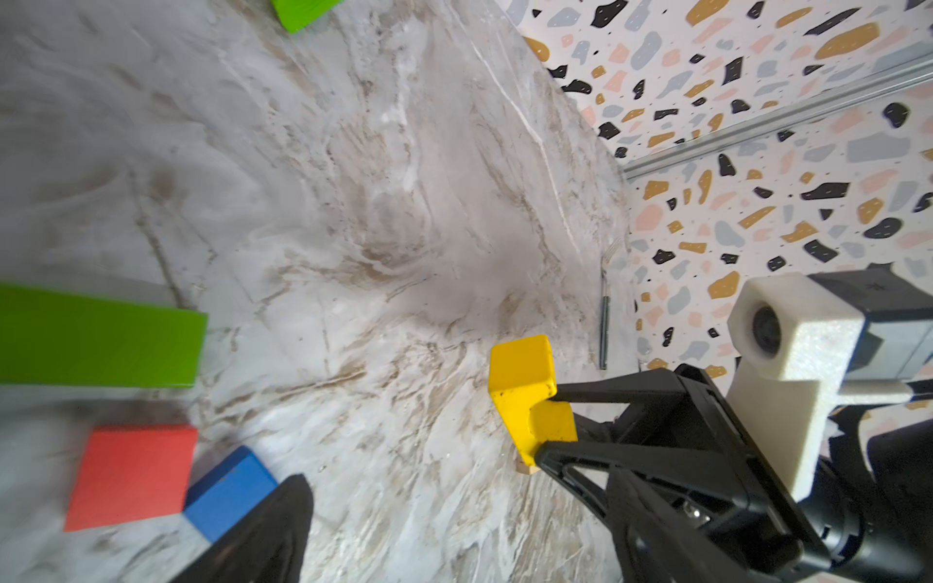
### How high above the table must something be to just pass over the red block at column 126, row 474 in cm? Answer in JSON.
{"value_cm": 1.5}

